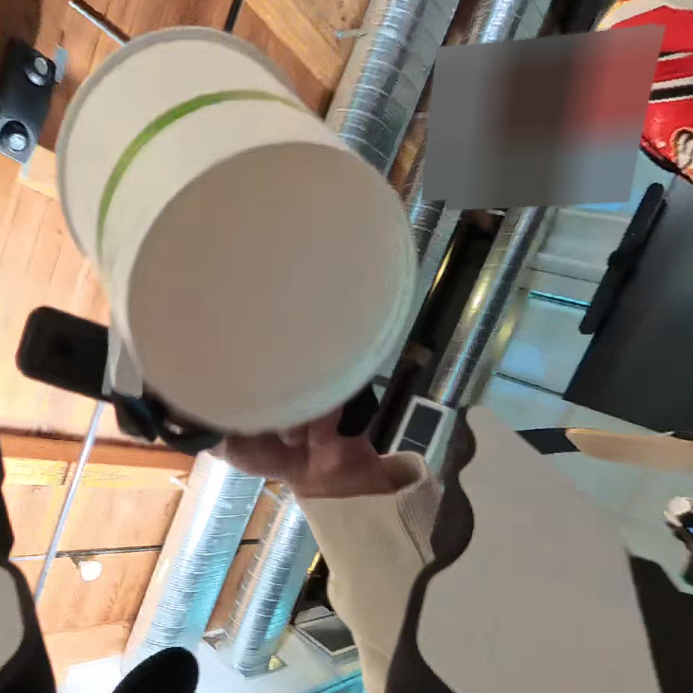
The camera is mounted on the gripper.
1. More than 900 cm between the camera and the point at [569, 410]?
No.
2. Find the depth of the held cup at pixel [253, 283].
13.4 cm.
3. what depth is the point at [274, 13] at
318.5 cm.
4. Which one is less deep in the scene, the point at [389, 275] or the point at [511, 456]?
The point at [511, 456].
5. Assess if the point at [544, 566] is at a larger distance from the camera than the point at [334, 447].
No.
